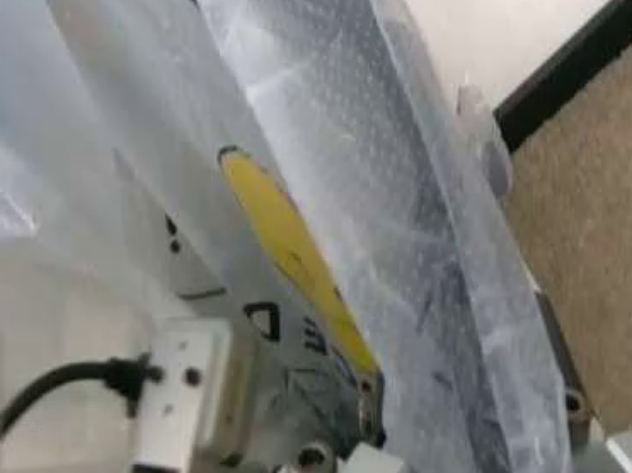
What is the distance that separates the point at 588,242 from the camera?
0.489m

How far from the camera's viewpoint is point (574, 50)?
520 millimetres

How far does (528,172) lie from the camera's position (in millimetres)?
549

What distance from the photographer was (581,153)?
523 millimetres

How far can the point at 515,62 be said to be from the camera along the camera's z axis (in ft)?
1.694

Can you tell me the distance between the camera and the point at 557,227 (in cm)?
51.1

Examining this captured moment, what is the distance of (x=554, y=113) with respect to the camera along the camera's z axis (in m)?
0.554

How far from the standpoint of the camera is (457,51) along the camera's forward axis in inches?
19.36
